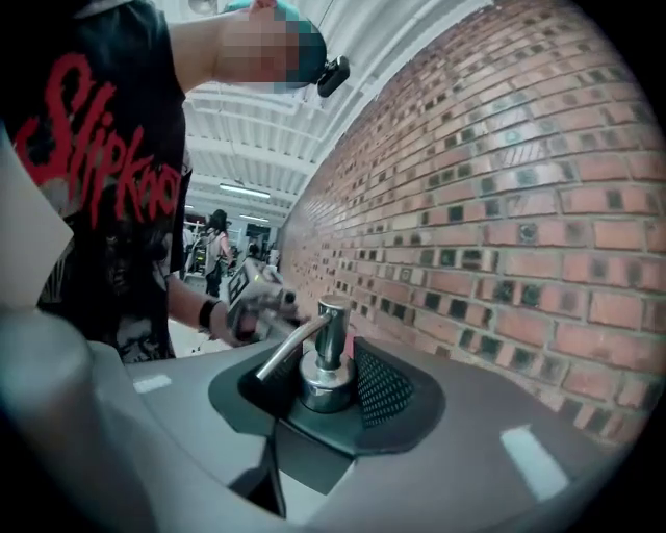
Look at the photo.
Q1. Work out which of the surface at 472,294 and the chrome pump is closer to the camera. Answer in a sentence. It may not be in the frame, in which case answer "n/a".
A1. The nearer one is the chrome pump.

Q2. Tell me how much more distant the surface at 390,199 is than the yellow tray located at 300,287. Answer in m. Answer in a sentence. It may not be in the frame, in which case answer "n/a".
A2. n/a

